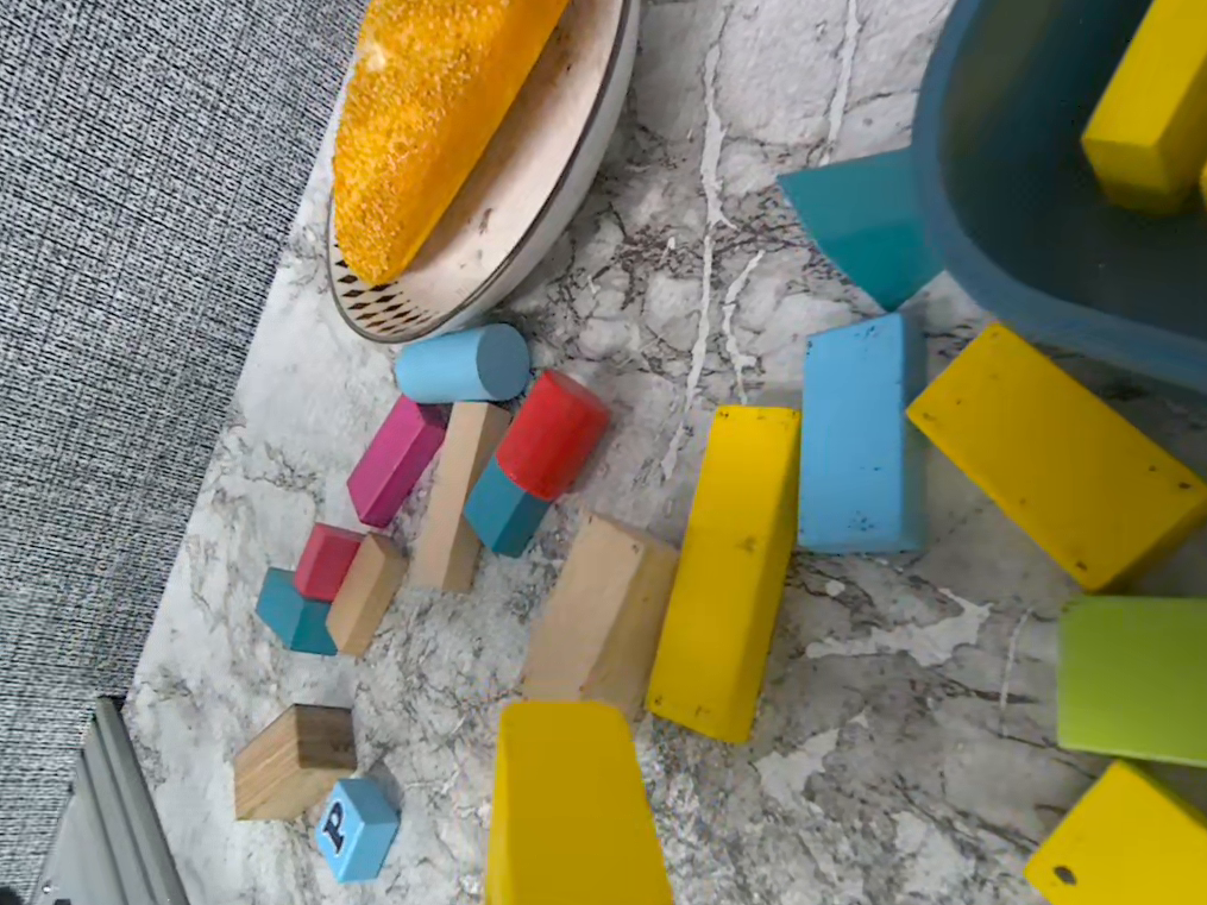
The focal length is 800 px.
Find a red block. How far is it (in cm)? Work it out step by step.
Pixel: (554, 435)
Endpoints: (520, 487), (582, 386)
Apparent span = sqrt((582 - 520)^2 + (487 - 386)^2) = 119 px
Physical span ≈ 4.1 cm
Distance from the camera = focal length * physical span / apparent span = 800 * 4.1 / 119 = 27.6 cm
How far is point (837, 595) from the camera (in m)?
0.224
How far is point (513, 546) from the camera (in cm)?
31.7
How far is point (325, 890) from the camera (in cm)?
36.9
